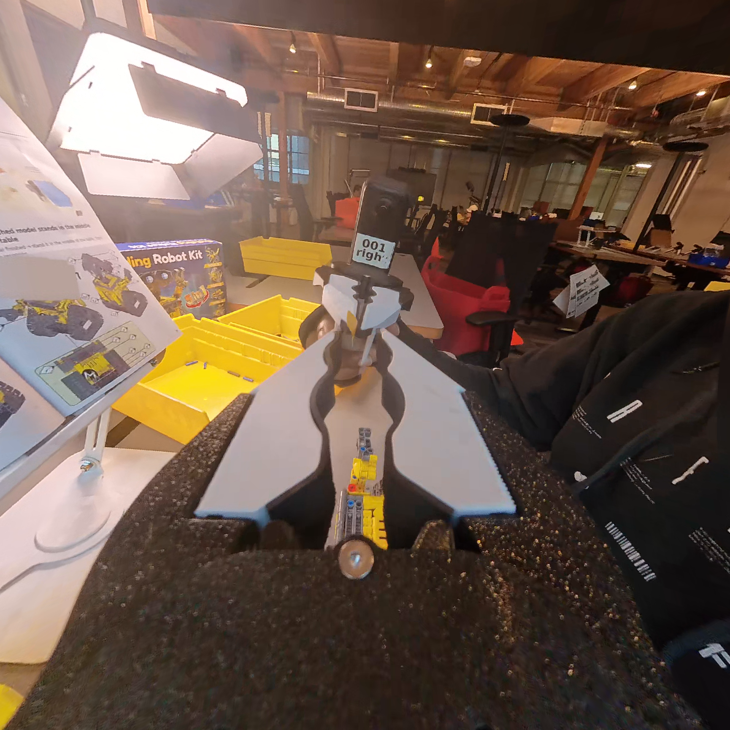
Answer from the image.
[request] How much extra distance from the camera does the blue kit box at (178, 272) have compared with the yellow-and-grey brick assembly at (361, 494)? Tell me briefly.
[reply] About 0.34 meters.
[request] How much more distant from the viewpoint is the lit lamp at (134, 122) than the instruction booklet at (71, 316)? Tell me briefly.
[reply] 0.21 meters, approximately.
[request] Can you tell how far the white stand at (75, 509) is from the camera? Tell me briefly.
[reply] The camera is 0.35 meters from the white stand at (75, 509).
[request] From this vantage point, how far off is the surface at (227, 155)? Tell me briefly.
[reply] About 0.59 meters.
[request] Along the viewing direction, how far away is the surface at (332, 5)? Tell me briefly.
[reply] Somewhere near 2.99 meters.
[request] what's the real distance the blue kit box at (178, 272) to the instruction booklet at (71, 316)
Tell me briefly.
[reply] Just about 0.41 meters.
